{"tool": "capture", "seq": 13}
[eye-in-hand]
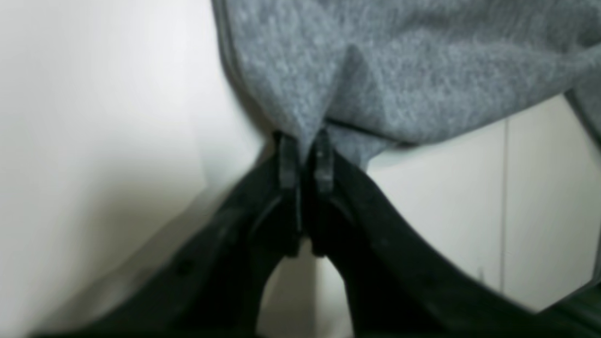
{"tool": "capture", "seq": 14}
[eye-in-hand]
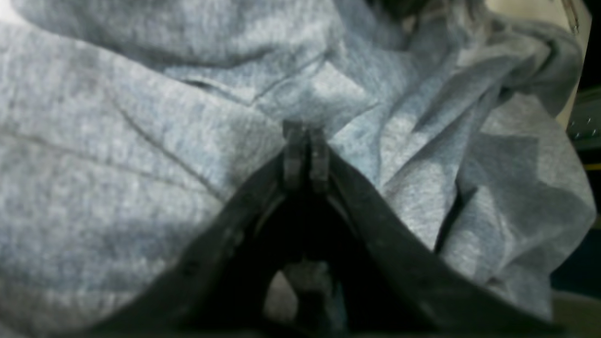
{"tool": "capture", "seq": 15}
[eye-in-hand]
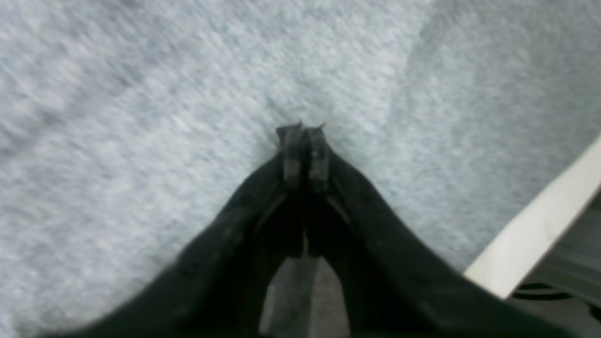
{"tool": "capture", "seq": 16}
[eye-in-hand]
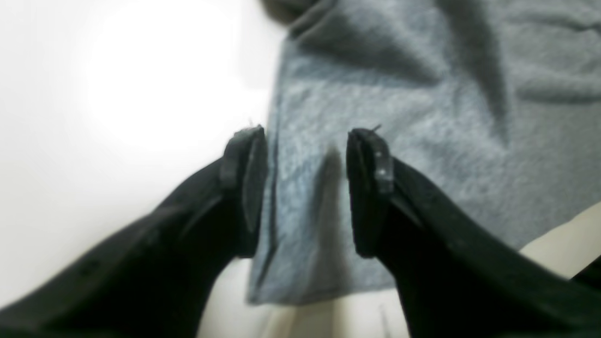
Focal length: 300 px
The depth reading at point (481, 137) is 16.5 cm.
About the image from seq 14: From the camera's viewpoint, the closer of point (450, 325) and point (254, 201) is point (450, 325).
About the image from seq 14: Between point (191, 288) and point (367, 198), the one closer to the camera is point (191, 288).
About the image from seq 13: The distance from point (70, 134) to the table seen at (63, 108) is 0.8 cm.
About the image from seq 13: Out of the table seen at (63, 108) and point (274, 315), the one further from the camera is point (274, 315).
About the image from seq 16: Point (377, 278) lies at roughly 14.5 cm from the camera.
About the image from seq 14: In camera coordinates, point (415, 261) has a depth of 6.1 cm.
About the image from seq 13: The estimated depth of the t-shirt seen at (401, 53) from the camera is 12.4 cm.
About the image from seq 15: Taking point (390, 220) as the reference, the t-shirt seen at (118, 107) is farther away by 2.9 cm.
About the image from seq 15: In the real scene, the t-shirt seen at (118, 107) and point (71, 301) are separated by 6.8 cm, point to point.
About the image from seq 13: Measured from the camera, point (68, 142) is 9.4 cm away.
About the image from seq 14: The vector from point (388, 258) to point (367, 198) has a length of 2.3 cm.
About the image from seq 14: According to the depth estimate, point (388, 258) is 6.2 cm from the camera.
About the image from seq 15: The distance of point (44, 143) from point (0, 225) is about 2.9 cm.
